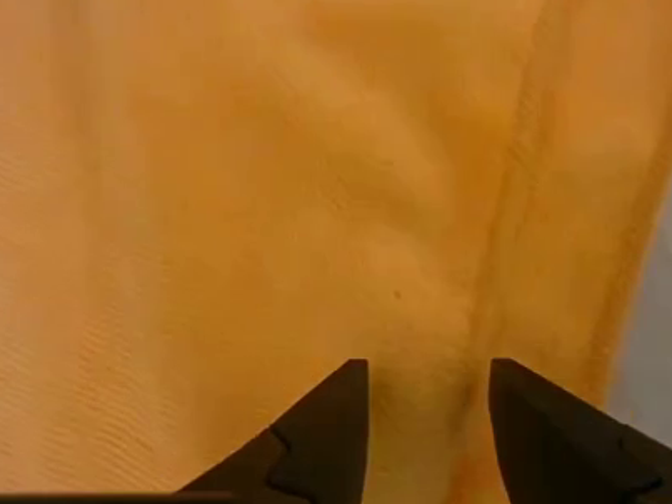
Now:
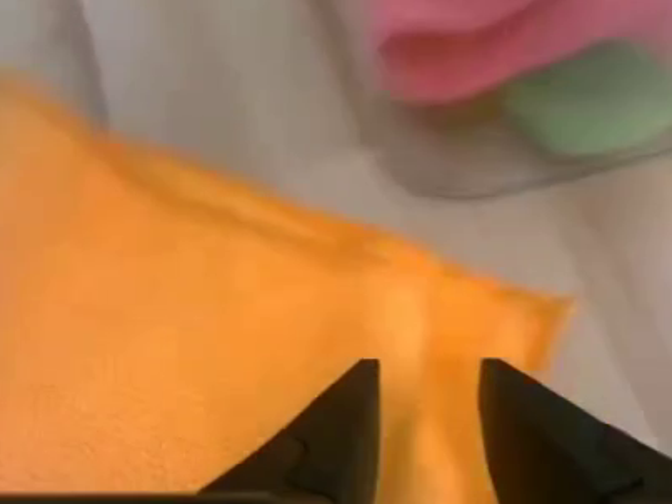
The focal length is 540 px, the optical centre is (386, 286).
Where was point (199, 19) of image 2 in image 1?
out of view
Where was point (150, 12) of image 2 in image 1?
out of view
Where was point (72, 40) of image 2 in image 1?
out of view
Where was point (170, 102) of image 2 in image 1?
out of view
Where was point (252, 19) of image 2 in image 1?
out of view
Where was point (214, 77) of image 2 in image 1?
out of view
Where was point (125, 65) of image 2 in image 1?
out of view
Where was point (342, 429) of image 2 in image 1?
on the gripper
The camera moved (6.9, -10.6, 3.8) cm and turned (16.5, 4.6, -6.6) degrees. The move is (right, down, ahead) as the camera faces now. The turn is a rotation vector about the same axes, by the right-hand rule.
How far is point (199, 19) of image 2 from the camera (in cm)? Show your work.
In image 1: out of view, so can't triangulate
Depth by eye: about 17.8 cm
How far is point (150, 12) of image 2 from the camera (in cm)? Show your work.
In image 1: out of view, so can't triangulate
Depth by eye: about 17.9 cm
